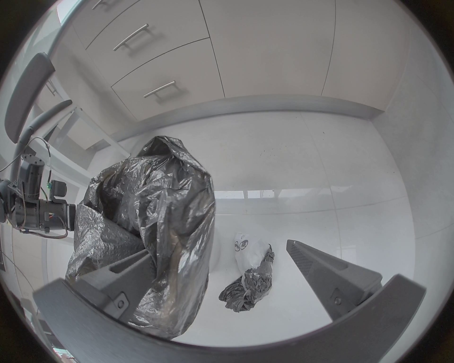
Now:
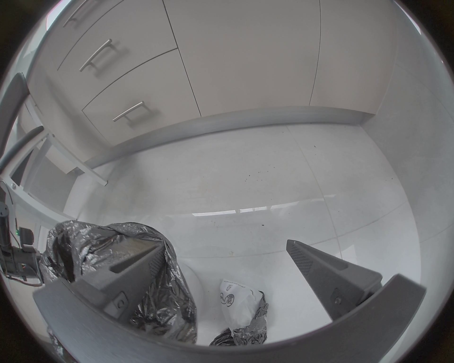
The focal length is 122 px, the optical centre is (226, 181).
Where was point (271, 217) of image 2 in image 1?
[281, 185]
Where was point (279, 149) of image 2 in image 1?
[291, 131]
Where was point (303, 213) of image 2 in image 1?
[307, 185]
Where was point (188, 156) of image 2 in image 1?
[210, 132]
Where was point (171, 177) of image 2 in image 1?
[195, 149]
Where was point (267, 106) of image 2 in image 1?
[284, 93]
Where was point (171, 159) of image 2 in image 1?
[194, 134]
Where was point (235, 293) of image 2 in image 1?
[248, 238]
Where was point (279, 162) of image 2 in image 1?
[291, 142]
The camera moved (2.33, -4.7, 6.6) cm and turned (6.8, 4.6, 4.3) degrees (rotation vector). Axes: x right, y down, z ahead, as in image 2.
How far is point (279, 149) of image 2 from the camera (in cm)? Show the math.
Match in image 1: (291, 131)
Lens distortion: too large to triangulate
Estimated depth ~ 39.4 cm
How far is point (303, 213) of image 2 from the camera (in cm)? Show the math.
Match in image 1: (307, 185)
Lens distortion: too large to triangulate
Estimated depth ~ 27.3 cm
